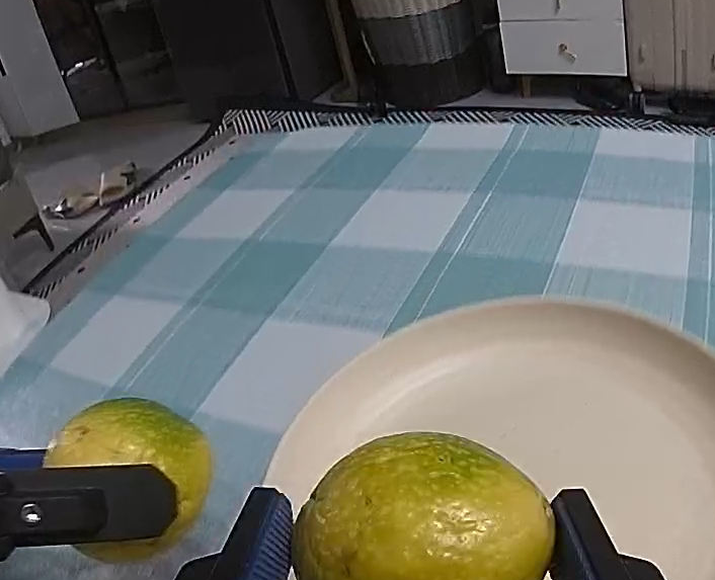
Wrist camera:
What's farther from the viewpoint: the point at x=88, y=461 or the point at x=568, y=332? Answer in a sentence. -> That would be the point at x=568, y=332.
Give the depth of the point at x=495, y=531 relative to the camera. Answer in cm. Answer in a sentence. -> The depth is 9.8 cm.
Say the depth of the point at x=263, y=542. Answer in cm. Tell me briefly. -> Close to 9.9 cm.
how much further is the point at x=687, y=70 than the point at x=95, y=495 from the cam
Answer in cm. Answer in a sentence. -> The point at x=687, y=70 is 124.1 cm farther back.
